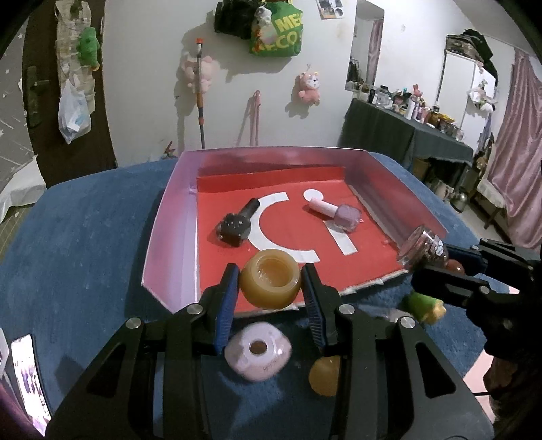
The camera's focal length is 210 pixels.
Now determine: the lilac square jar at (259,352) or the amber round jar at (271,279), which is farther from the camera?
lilac square jar
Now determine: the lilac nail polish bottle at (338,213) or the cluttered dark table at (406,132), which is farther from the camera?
cluttered dark table
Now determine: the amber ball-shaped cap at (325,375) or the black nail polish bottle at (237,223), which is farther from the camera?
black nail polish bottle
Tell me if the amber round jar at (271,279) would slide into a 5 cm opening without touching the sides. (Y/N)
Y
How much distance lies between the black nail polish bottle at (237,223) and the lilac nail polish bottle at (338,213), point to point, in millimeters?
137
